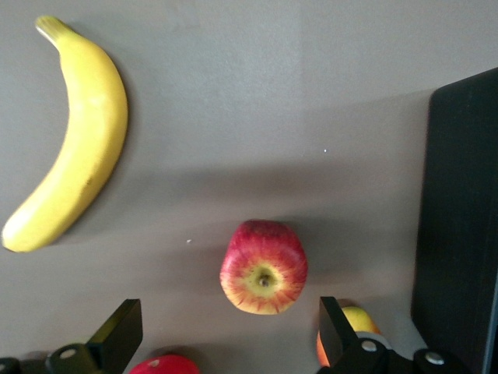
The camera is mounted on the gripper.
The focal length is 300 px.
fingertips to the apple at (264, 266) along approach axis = 5 cm
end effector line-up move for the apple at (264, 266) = 2 cm right / 0 cm up
